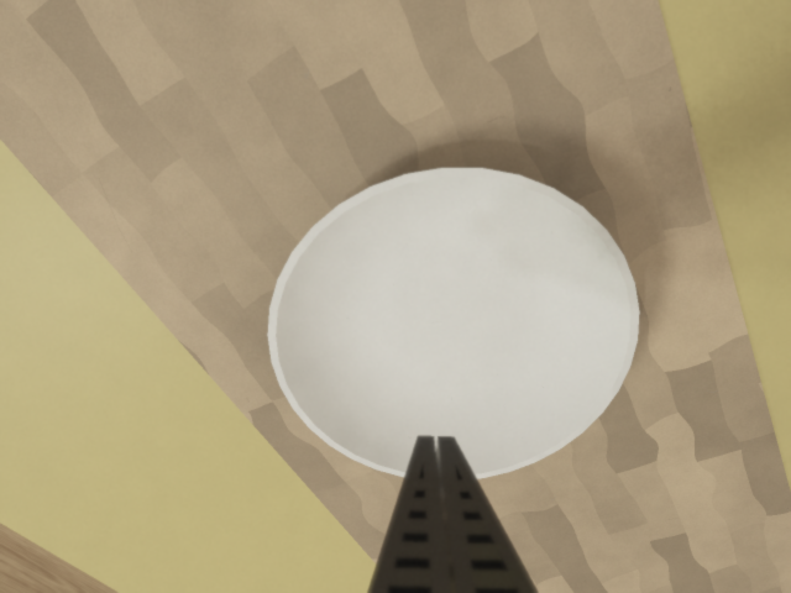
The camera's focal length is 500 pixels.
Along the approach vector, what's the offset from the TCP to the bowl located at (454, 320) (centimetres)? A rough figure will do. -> 9 centimetres
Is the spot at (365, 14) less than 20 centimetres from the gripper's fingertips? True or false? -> true
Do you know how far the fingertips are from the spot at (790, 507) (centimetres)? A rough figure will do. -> 26 centimetres
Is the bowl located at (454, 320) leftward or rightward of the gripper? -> right
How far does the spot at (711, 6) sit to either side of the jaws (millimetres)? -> right by 90 millimetres
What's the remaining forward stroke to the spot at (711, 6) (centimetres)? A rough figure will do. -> 9 centimetres
